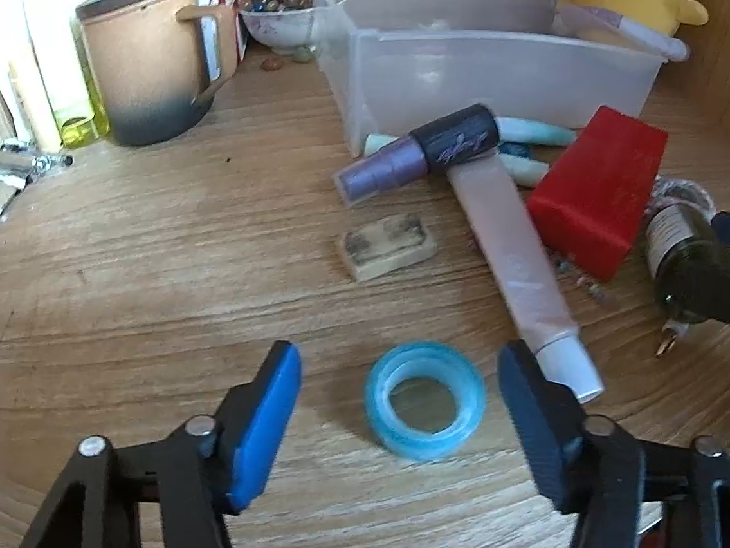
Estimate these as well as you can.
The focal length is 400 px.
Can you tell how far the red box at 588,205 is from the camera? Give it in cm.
17.5

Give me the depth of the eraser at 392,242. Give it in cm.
17.3

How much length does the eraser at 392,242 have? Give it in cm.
4.0

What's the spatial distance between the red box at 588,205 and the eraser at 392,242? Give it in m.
0.096

